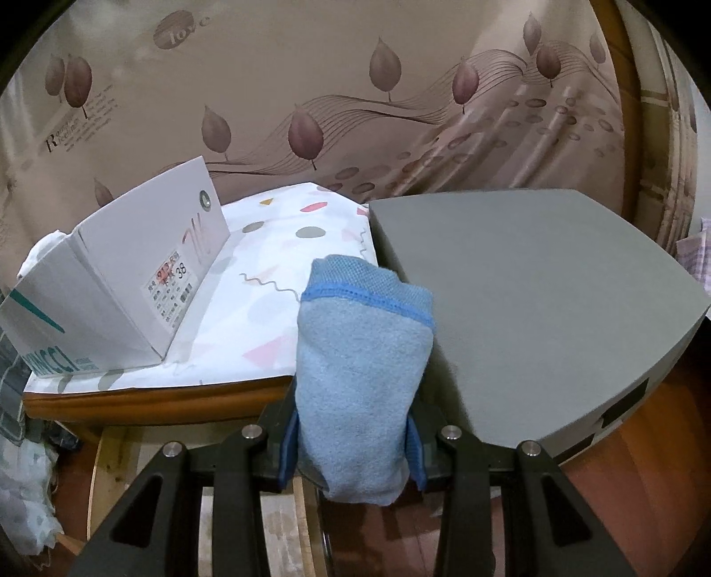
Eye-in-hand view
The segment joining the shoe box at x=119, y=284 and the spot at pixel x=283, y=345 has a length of 119mm.
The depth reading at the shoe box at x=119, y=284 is 130mm.
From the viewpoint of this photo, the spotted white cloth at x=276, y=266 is 232mm away.
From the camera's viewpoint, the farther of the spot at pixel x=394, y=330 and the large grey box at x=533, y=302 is the large grey box at x=533, y=302.
